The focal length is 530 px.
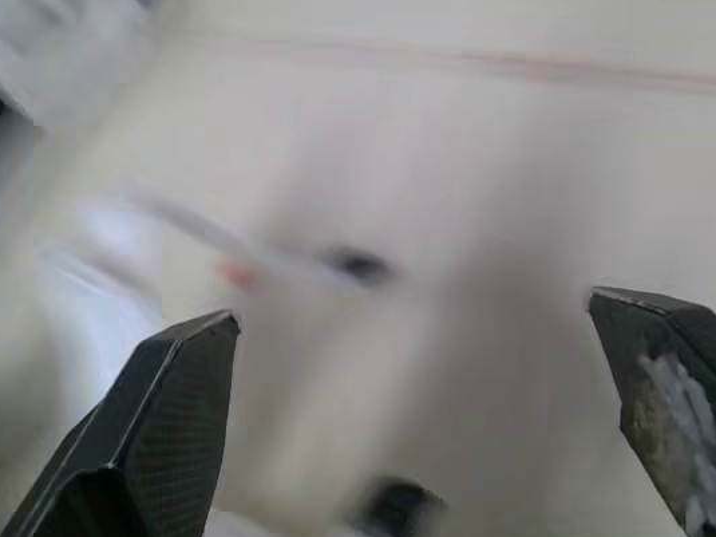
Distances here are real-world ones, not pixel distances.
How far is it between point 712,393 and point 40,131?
33.7 cm

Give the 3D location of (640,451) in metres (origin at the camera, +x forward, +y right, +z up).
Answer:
(0.079, 0.044, -0.029)

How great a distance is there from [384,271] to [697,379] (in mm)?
127

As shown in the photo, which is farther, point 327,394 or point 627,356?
point 327,394

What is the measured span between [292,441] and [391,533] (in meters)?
0.04

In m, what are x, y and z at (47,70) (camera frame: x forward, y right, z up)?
(0.303, -0.176, 0.112)

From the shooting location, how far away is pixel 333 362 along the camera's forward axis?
6.96 inches

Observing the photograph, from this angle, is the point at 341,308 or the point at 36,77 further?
the point at 36,77

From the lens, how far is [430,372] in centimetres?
16.5

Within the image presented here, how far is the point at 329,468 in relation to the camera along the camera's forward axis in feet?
0.53

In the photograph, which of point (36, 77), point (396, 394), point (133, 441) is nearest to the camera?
point (133, 441)

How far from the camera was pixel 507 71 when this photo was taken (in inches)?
8.44

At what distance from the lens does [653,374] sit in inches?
2.94

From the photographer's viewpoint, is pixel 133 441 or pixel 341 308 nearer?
pixel 133 441

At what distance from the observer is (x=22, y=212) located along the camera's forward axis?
270 millimetres

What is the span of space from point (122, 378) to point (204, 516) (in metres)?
0.03

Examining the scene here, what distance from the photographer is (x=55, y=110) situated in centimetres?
30.6

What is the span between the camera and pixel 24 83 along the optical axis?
0.30m

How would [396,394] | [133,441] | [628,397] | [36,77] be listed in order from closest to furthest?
[133,441], [628,397], [396,394], [36,77]

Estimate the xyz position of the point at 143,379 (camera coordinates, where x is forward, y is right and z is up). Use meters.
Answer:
(0.069, -0.028, -0.015)

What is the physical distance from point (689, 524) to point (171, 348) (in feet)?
0.24

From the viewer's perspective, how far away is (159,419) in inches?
2.64
